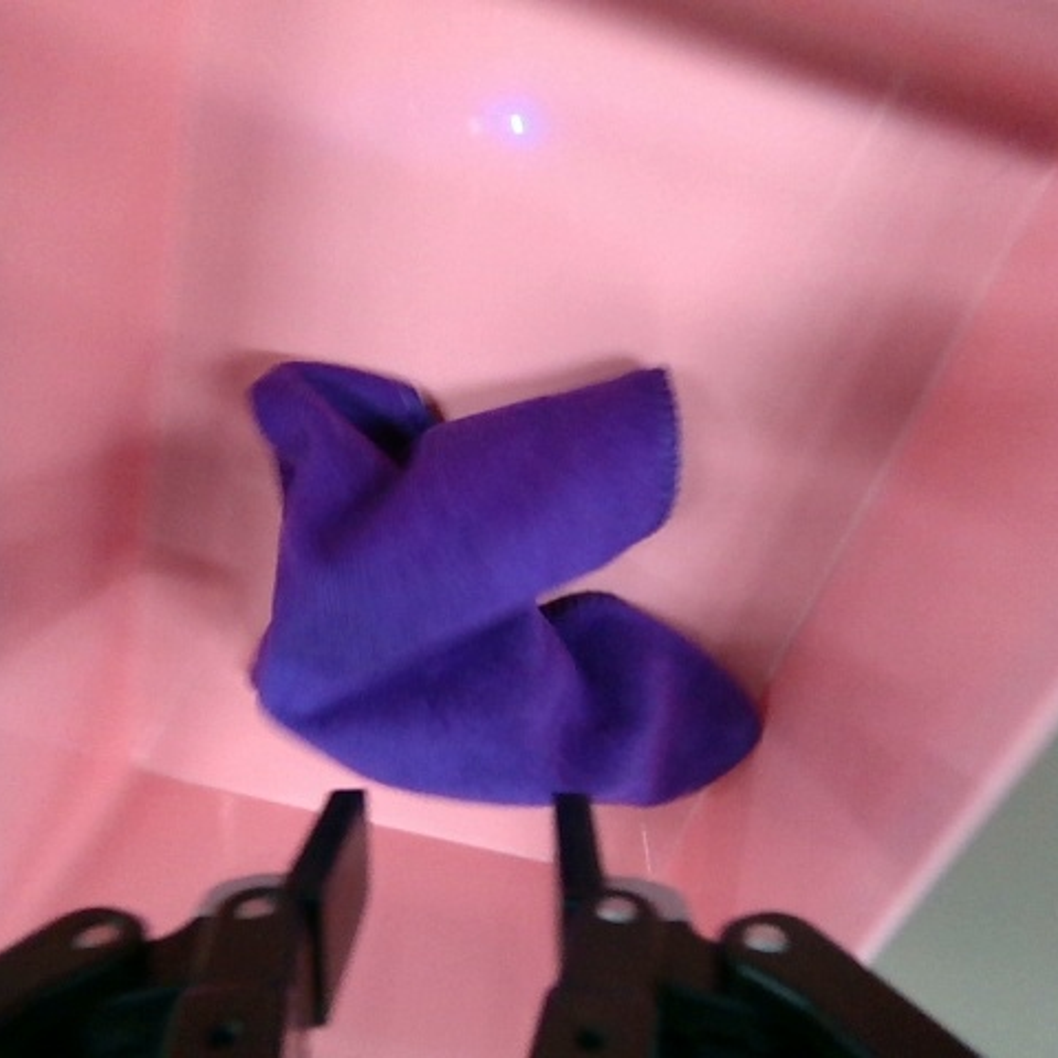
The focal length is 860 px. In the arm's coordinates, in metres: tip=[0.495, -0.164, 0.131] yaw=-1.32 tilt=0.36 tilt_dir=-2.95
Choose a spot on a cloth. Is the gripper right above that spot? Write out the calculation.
Cloth: pixel (470, 627)
Where the gripper would land: (484, 612)
Error right in the image ≈ -0.005 m
Error up in the image ≈ -0.006 m
Image right, in the arm's axes = (cos(yaw), sin(yaw)) = (cos(-1.32), sin(-1.32)) = (0.248, -0.969)
Image up, in the arm's axes = (-sin(yaw), cos(yaw)) = (0.969, 0.248)
Move = error right × image right + error up × image up = -0.005 × (0.248, -0.969) + (-0.006) × (0.969, 0.248) = (-0.007, 0.003) m
Target = tip + move = (0.495, -0.164) + (-0.007, 0.003) = (0.488, -0.161) m
Length of the move = √((-0.007)² + 0.003²) = 0.008 m
Lined up (within 0.02 m)? 0.008 < 0.02, so yes
